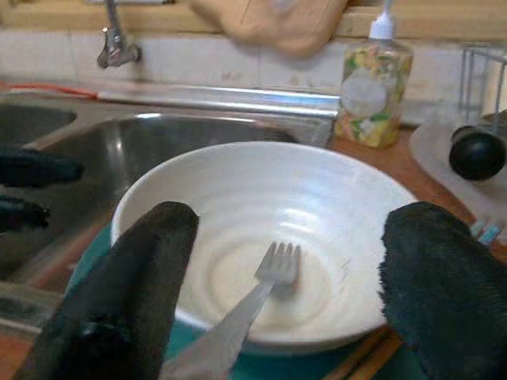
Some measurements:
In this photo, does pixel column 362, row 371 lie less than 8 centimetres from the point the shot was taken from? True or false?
false
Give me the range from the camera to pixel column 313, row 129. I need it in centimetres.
50.6 centimetres
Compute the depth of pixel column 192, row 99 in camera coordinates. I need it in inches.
24.6 inches
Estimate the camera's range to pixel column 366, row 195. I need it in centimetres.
22.5 centimetres
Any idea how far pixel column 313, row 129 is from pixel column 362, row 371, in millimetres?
388 millimetres
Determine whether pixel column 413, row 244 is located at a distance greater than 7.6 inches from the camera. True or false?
false
